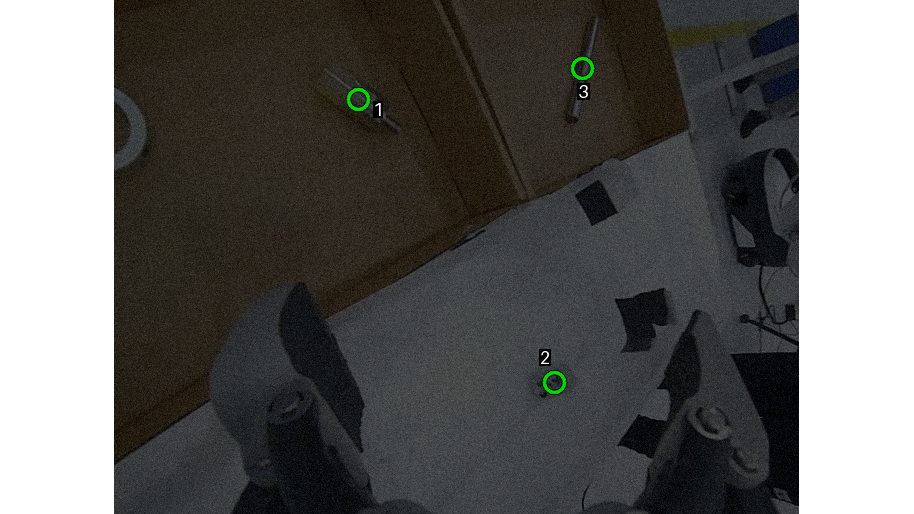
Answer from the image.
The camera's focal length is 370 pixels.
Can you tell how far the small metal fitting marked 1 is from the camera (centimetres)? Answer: About 24.6 cm
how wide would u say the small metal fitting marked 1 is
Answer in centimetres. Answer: About 2.6 cm
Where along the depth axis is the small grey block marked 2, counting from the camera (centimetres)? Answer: About 35.1 cm
